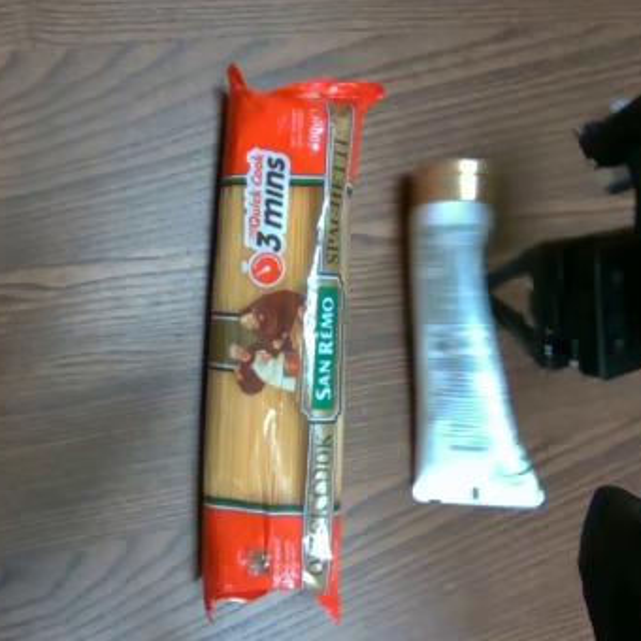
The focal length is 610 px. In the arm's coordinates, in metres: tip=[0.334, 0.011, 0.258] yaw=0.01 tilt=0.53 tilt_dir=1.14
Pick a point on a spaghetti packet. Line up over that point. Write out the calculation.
Spaghetti packet: pixel (274, 396)
Where the gripper would land: (133, 371)
Offset right in the image ~ 0.073 m
Offset up in the image ~ -0.012 m
Image right, in the arm's axes = (cos(yaw), sin(yaw)) = (cos(0.01), sin(0.01)) = (1.000, 0.010)
Image up, in the arm's axes = (-sin(yaw), cos(yaw)) = (-0.010, 1.000)
Move = offset right * image right + offset up * image up = 0.073 * (1.000, 0.010) + (-0.012) * (-0.010, 1.000) = (0.073, -0.011) m
Target = tip + move = (0.334, 0.011) + (0.073, -0.011) = (0.407, 0.000) m
Distance to move = sqrt(0.073**2 + (-0.011)**2) = 0.074 m
Lined up before the move (within 0.02 m)? 0.074 >= 0.02, so no
